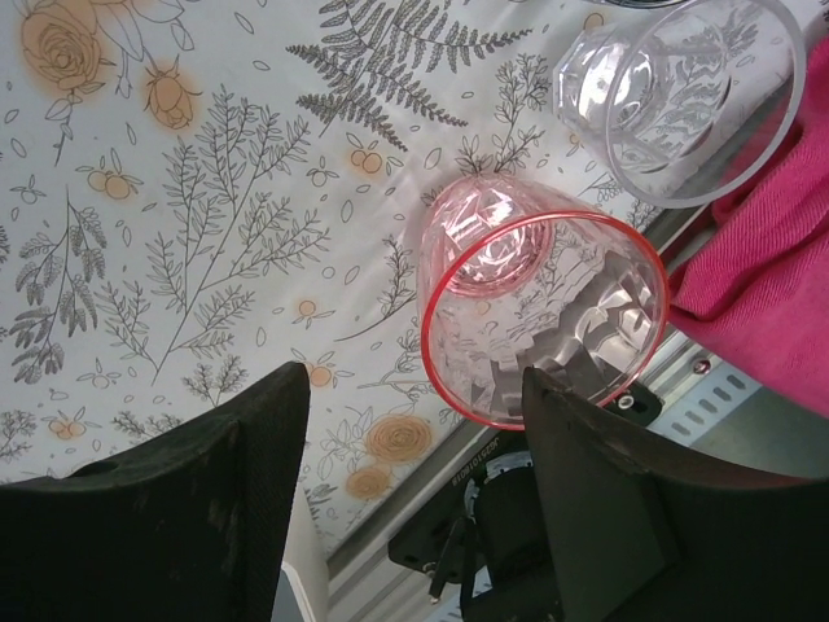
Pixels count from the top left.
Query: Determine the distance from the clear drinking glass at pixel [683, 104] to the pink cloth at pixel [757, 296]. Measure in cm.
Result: I'd say 9.3 centimeters.
